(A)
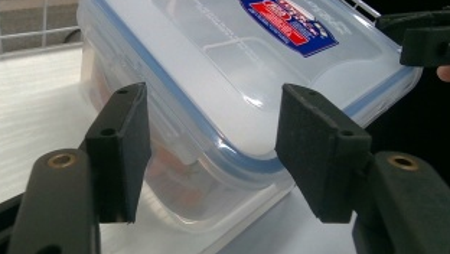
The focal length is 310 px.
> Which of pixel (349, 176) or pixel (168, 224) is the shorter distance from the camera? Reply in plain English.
Pixel (349, 176) is closest.
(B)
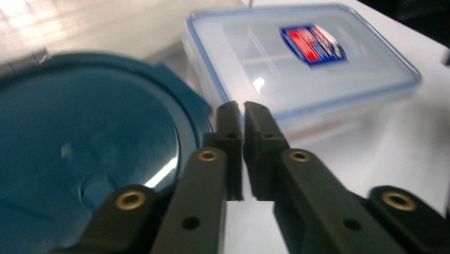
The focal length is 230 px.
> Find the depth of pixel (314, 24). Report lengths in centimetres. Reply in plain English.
22.0 centimeters, roughly.
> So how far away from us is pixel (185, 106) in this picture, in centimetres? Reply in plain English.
Pixel (185, 106) sits about 15.5 centimeters away.
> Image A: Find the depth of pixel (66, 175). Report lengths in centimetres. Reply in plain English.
It's 7.1 centimeters away.
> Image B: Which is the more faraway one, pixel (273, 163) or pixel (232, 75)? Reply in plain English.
My answer is pixel (232, 75).
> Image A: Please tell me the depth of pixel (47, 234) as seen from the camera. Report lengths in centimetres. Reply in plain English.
Somewhere near 5.7 centimeters.
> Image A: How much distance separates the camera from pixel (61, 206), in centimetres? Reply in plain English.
I'd say 6.3 centimeters.
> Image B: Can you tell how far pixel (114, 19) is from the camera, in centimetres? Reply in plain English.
It's roughly 25.0 centimeters from the lens.
